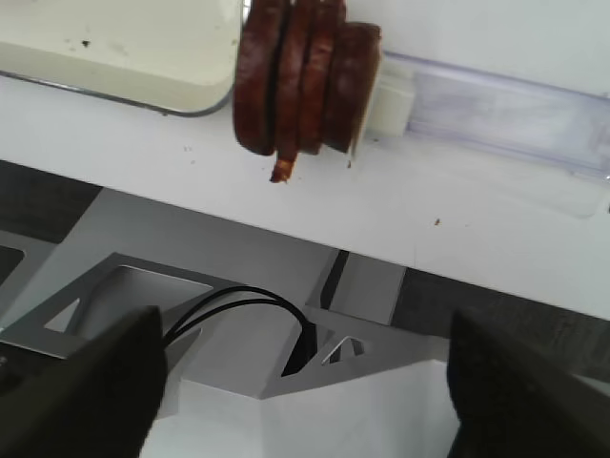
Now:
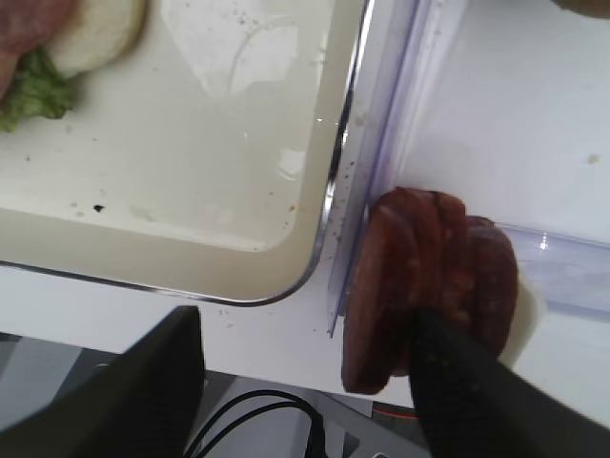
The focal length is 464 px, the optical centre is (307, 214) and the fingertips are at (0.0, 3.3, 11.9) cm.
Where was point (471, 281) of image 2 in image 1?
[331, 45]
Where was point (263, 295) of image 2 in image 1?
[202, 107]
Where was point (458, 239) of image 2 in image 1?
[328, 15]
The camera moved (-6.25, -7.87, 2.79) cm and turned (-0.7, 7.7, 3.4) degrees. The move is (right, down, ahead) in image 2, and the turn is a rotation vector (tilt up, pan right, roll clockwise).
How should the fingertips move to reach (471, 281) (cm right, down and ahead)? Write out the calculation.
In image 1: (331, 45)
Lens distortion: small
Without the rotation = (331, 45) rotated by (0.7, -7.7, -3.4) degrees = (258, 39)
Disparity in y = 39 − 281 = -242 px
Pixels from centre = 39 − 214 = -175 px
Depth = (focal length × move down − pixels from centre × move ahead) ÷ disparity = (464 × (-7.87) − (-175) × 2.79) ÷ (-242) = (-3651.68 − (-488.25)) ÷ (-242) = -3163.43 ÷ (-242) = 13.1 cm
Right of the camera = (x − centre x) × depth ÷ focal length = (471 − 307) × 13.1 ÷ 464 = 4.6 cm
Down from the camera = (y − centre y) × depth ÷ focal length = (281 − 214) × 13.1 ÷ 464 = 1.9 cm
From the fingertips = (right, down, depth) − fingertips = (4.6, 1.9, 13.1) − (0.0, 3.3, 11.9) = (4.6, -1.4, 1.2) cm
Between the fingers? no
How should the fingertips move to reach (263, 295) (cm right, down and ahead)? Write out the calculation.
In image 1: (202, 107)
Lens distortion: small
Without the rotation = (202, 107) rotated by (0.7, -7.7, -3.4) degrees = (127, 105)
Disparity in y = 105 − 295 = -190 px
Pixels from centre = 105 − 214 = -109 px
Depth = (focal length × move down − pixels from centre × move ahead) ÷ disparity = (464 × (-7.87) − (-109) × 2.79) ÷ (-190) = (-3651.68 − (-304.11)) ÷ (-190) = -3347.57 ÷ (-190) = 17.6 cm
Right of the camera = (x − centre x) × depth ÷ focal length = (263 − 307) × 17.6 ÷ 464 = -1.7 cm
Down from the camera = (y − centre y) × depth ÷ focal length = (295 − 214) × 17.6 ÷ 464 = 3.1 cm
From the fingertips = (right, down, depth) − fingertips = (-1.7, 3.1, 17.6) − (0.0, 3.3, 11.9) = (-1.7, -0.2, 5.7) cm
Between the fingers? no
